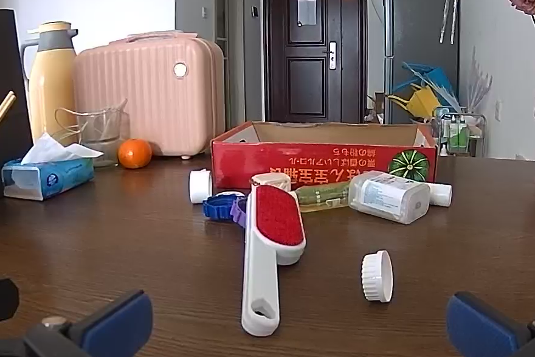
- Which way, right or left, is the correct direction to pan the camera to centre the white ribbed cap @ 376,269?
- Right.
- Would the frosted white bottle @ 382,194 be cut away before the middle if you cropped the photo bit by bit from its left side?
- No.
- To push the white ribbed cap @ 376,269 off the nearer of the photo's left and right edges, which side of it do I poke, right or left?
- Left.
- Splitting the photo down the middle, which half would be wrong to throw away if the frosted white bottle @ 382,194 is needed, right or left?
- Right.
